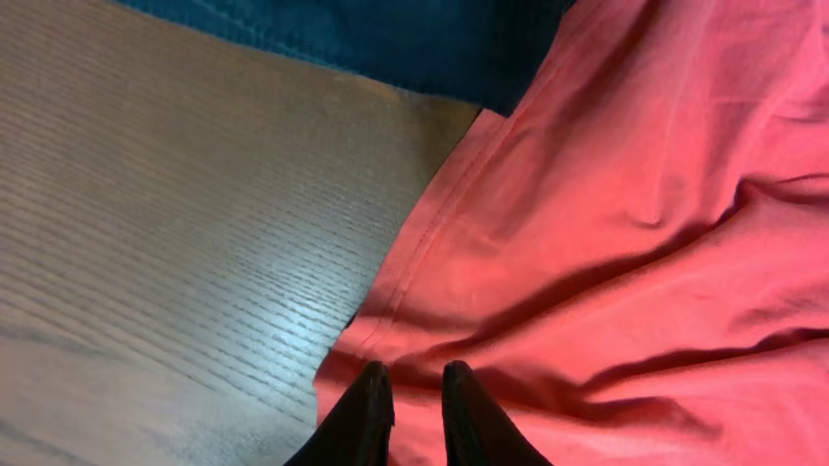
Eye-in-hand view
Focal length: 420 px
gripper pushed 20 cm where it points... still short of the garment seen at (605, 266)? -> no
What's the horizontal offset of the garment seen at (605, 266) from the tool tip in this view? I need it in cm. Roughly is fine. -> About 10 cm right.
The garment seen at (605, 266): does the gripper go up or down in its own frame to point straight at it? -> Move down.
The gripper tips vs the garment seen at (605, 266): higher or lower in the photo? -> The gripper tips are lower in the photo.
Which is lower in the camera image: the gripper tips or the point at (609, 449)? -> In the camera image, the point at (609, 449) appears lower than the gripper tips.
